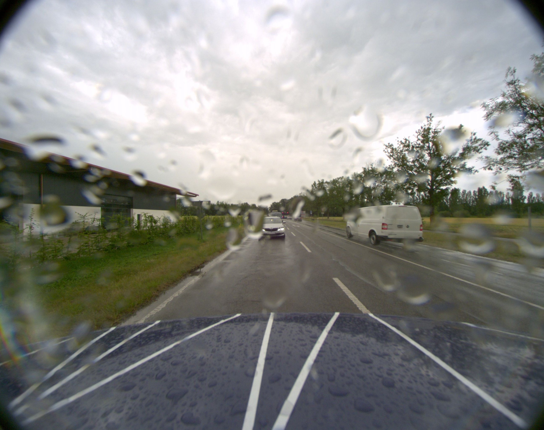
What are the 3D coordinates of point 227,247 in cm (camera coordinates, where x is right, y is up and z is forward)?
(-226, -151, 948)

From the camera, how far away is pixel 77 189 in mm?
23018

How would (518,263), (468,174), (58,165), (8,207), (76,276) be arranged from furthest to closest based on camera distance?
(8,207)
(58,165)
(468,174)
(518,263)
(76,276)

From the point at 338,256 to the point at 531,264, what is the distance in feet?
20.5

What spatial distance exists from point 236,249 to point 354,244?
618 cm

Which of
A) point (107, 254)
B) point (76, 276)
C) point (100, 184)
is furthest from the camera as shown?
point (100, 184)

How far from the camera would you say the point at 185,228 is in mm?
16017

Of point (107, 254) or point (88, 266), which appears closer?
point (88, 266)

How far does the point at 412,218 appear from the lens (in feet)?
23.7

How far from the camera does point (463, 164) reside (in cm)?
2035

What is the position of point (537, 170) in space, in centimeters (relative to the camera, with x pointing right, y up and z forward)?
(1495, 261, 1080)

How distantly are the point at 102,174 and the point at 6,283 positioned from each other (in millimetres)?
26869

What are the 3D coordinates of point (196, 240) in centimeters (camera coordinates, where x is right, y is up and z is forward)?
(-588, -176, 1475)

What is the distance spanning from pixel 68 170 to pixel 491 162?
128 ft

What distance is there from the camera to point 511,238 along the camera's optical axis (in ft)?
44.3

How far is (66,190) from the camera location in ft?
71.7

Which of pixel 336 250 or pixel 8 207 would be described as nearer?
pixel 336 250

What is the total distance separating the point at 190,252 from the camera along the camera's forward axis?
30.8ft

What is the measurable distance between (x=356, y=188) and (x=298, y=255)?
30.3 metres

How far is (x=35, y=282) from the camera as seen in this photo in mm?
5397

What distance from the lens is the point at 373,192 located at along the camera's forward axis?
35.6 metres

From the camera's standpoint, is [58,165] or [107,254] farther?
[58,165]

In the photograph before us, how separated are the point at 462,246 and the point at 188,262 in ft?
45.0
